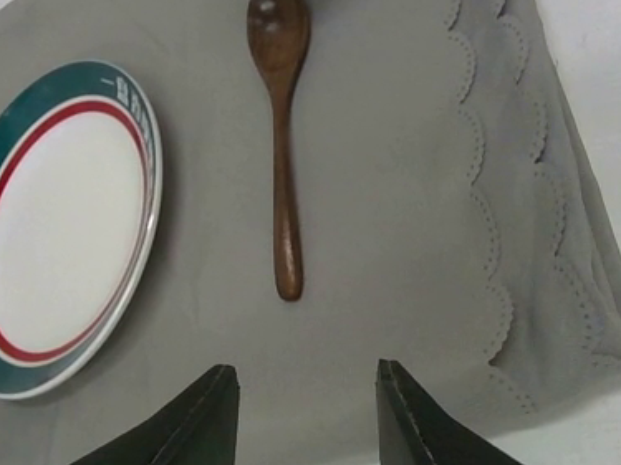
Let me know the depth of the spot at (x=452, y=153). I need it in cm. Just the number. 26.2
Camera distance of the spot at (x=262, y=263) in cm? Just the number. 30.4
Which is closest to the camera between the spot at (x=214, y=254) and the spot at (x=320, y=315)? spot at (x=320, y=315)
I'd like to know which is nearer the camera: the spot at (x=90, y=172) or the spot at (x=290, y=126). spot at (x=290, y=126)
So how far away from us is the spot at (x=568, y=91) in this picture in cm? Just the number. 25.1
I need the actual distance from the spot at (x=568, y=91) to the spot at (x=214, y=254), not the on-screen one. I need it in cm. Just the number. 17.4
